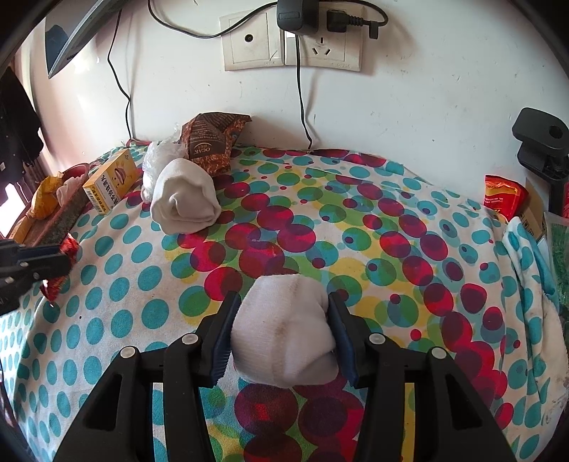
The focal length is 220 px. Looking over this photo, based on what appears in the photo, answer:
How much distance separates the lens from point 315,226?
18.1 cm

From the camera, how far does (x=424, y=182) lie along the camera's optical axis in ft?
0.737

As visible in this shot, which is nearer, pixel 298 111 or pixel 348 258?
pixel 348 258

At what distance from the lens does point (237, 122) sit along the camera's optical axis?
0.258 m

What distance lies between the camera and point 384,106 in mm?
192

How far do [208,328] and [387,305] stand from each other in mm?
112

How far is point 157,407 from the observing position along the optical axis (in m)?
0.088

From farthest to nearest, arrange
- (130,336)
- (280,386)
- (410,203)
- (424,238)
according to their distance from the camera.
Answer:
(410,203) > (424,238) > (130,336) > (280,386)

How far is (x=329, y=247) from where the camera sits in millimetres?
167

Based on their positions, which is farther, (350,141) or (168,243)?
(350,141)

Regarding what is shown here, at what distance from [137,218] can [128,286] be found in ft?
0.300

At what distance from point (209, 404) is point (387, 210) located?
0.211 metres

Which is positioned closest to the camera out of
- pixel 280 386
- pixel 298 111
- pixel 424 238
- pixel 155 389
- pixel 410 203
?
pixel 280 386

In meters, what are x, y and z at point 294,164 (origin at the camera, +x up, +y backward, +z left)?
(0.092, -0.250, -0.012)

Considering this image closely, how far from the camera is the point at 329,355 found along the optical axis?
0.081 metres

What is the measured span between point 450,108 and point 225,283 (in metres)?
0.284

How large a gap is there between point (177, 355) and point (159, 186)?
14.3cm

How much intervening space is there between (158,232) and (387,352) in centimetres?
20.5

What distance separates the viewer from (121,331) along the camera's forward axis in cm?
12.1

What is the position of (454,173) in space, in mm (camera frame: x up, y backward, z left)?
(85, -205, -216)

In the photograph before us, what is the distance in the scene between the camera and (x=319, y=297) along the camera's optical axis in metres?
0.098

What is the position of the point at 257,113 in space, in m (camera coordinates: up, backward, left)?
(0.171, -0.256, 0.036)

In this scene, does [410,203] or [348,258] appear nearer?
[348,258]
